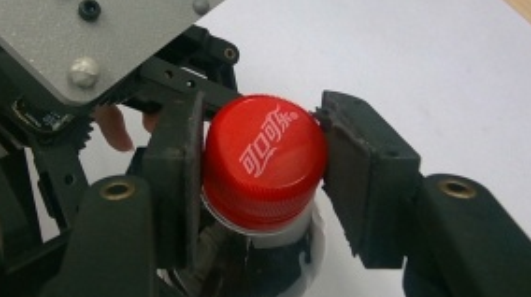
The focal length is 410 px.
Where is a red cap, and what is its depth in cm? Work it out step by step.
Pixel: (262, 159)
Opposite edges: (245, 234), (279, 98)
Apparent size = sqrt((279 - 245)^2 + (234 - 98)^2) = 140 px
Physical size ≈ 3.2 cm
Distance = focal length * physical size / apparent size = 410 * 3.2 / 140 = 9.4 cm
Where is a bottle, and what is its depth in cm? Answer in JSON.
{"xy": [242, 269], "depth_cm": 12.8}
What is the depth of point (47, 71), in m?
0.08
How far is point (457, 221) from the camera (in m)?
0.06
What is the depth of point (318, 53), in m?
0.38
